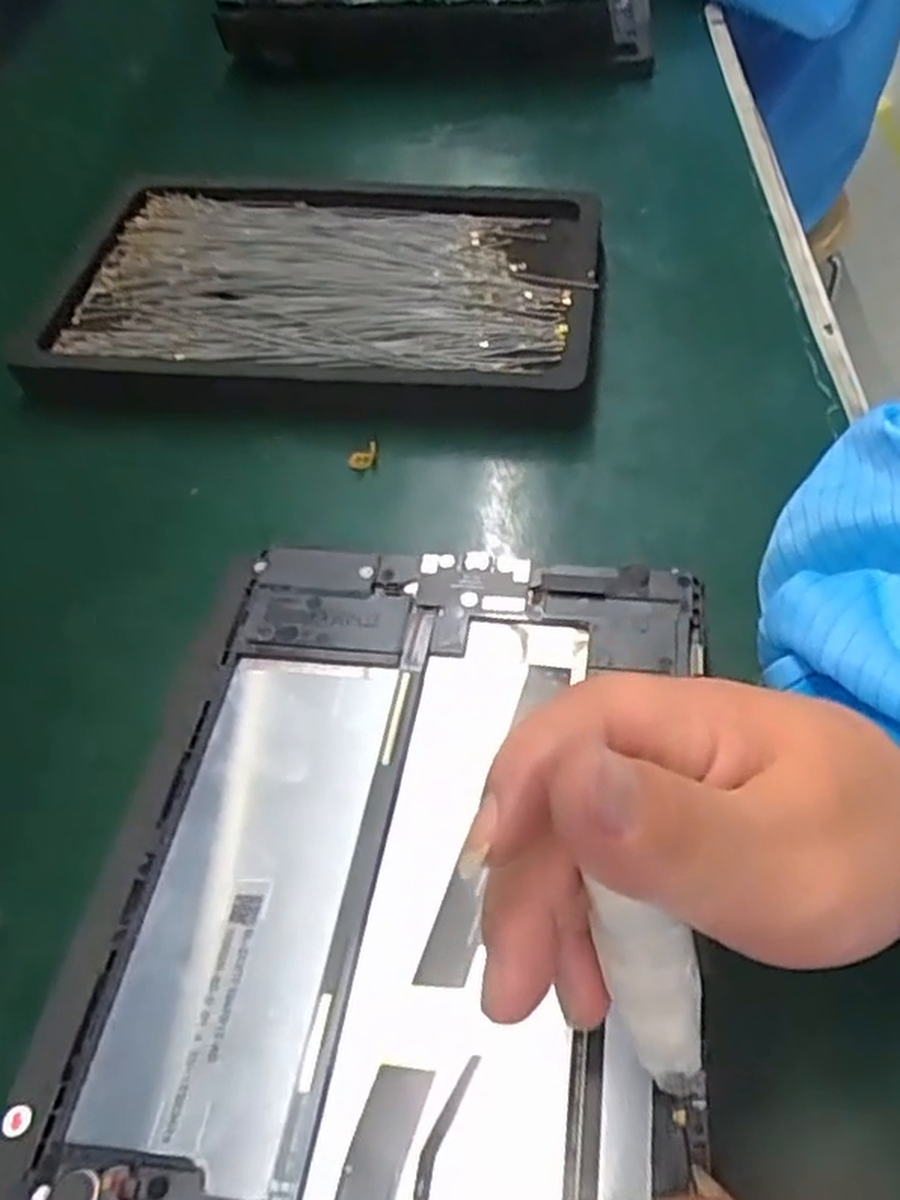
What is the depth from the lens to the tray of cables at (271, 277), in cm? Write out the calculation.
Edges: (55, 289), (599, 289)
Real span parallel to the image plane ≈ 25.5 cm
Span in the image = 599 - 55 = 544 px
Focal length ≈ 880 px
Depth = focal length × real span / span in the image = 880 × 25.5 / 544 = 41.2 cm
